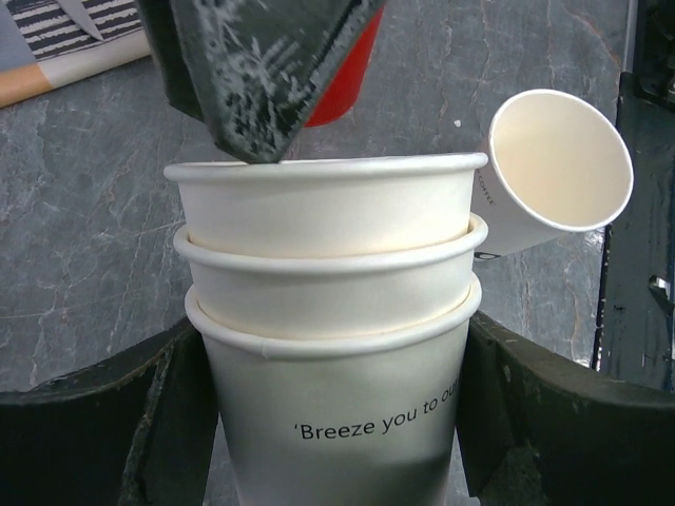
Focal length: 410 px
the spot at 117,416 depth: 70 mm
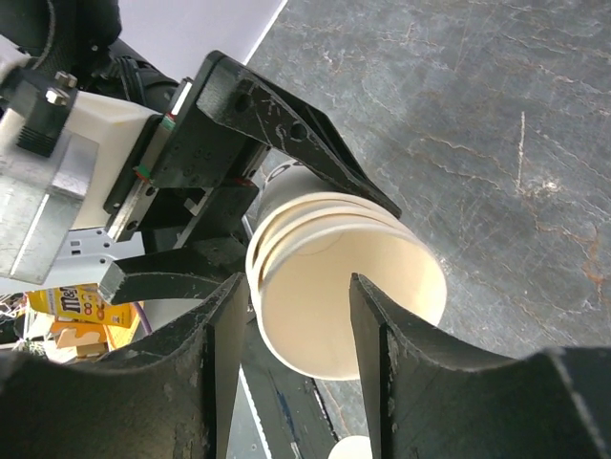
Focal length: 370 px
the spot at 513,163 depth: 303 mm
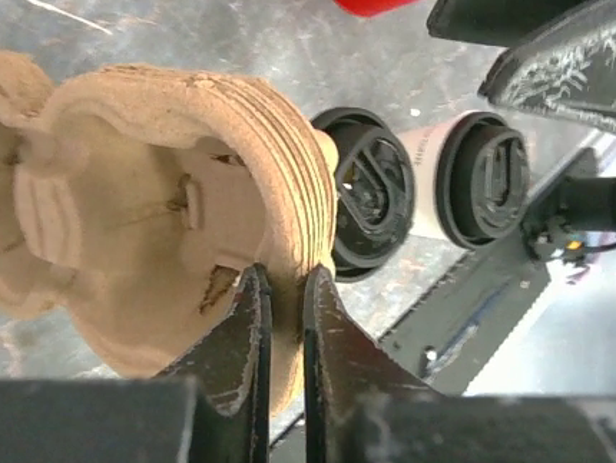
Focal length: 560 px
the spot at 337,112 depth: 276 mm
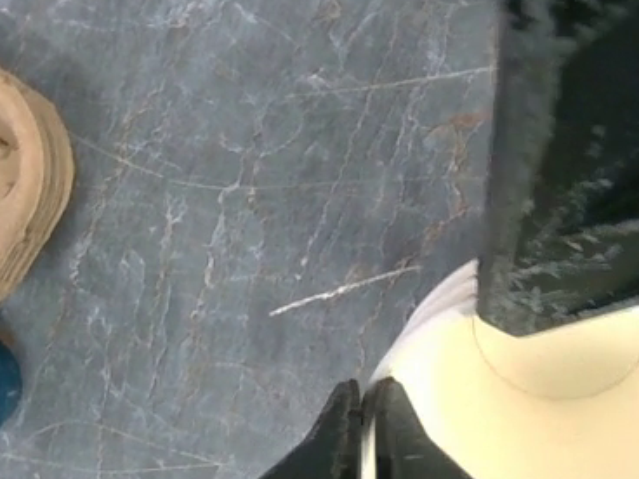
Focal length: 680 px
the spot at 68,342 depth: 326 mm
